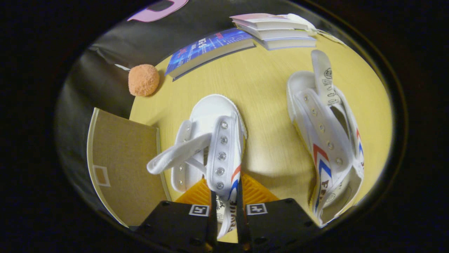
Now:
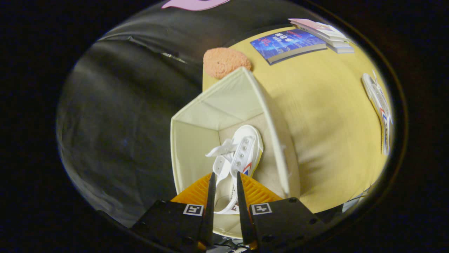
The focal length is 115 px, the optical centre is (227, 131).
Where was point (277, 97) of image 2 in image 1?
[162, 118]
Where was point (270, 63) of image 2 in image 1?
[173, 79]
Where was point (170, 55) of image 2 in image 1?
[122, 67]
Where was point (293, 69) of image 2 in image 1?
[187, 83]
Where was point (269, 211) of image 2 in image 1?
on the gripper
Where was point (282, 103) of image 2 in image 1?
[163, 125]
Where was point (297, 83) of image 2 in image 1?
[182, 101]
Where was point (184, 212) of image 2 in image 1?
on the gripper
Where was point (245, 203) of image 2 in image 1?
on the gripper
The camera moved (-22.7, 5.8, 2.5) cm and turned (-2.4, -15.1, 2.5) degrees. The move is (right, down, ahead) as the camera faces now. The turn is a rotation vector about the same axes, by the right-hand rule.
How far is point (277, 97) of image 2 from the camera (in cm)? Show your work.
Match in image 1: (162, 118)
Lens distortion: too large to triangulate
Depth ≈ 26.9 cm
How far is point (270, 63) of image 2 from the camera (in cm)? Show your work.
Match in image 1: (173, 79)
Lens distortion: too large to triangulate
Depth ≈ 28.8 cm
